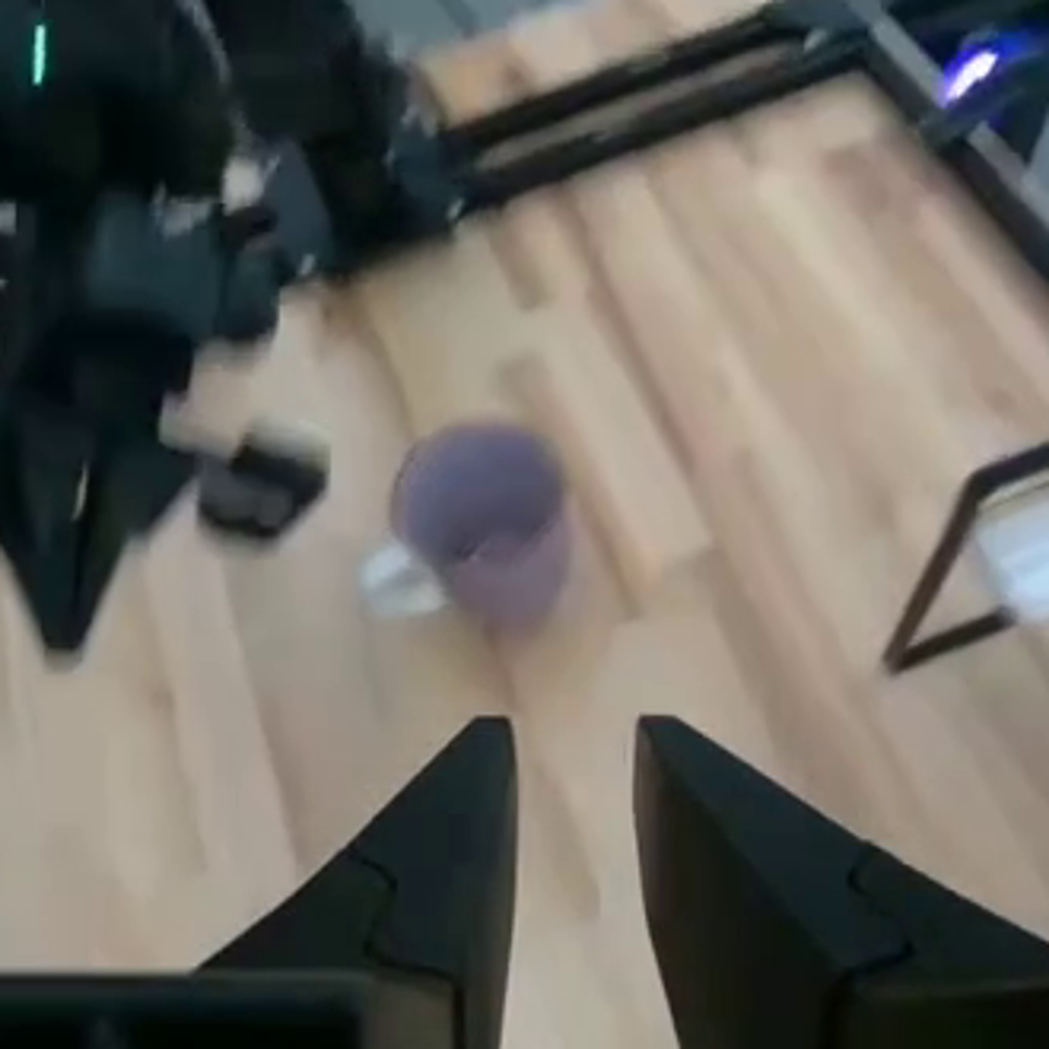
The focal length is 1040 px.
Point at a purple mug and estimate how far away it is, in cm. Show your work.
Position in the image: (475, 554)
Endpoints: (462, 607), (482, 424)
Span in pixels = √((482 − 462)² + (607 − 424)²) = 184 px
True span ≈ 9.6 cm
Depth = focal length × true span ÷ span in pixels = 1040 × 9.6 ÷ 184 = 54.3 cm
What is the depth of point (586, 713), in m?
0.55
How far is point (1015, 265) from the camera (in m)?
0.65
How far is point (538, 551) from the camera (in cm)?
49.0
